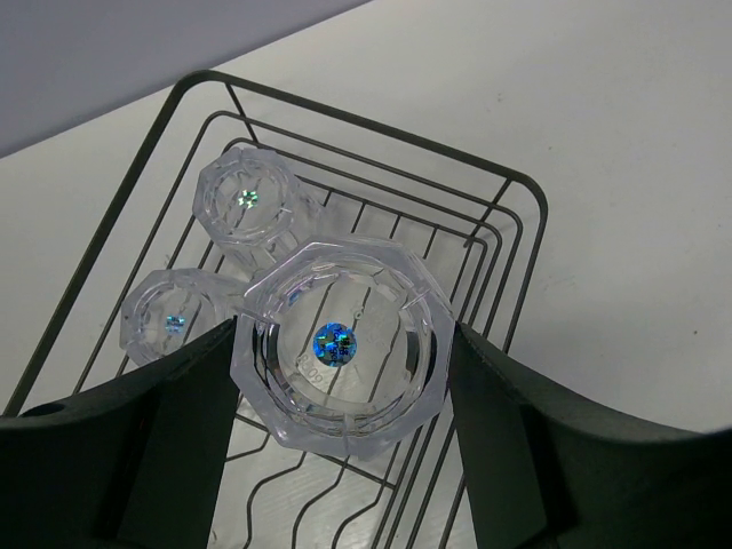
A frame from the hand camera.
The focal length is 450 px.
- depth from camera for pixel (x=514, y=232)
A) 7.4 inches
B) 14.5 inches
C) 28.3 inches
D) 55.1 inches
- B
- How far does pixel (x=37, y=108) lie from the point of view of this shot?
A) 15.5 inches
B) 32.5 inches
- A
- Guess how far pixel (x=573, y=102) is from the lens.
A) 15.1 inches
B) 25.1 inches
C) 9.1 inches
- A
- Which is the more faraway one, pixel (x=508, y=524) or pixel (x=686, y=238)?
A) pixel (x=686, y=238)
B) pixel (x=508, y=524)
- A
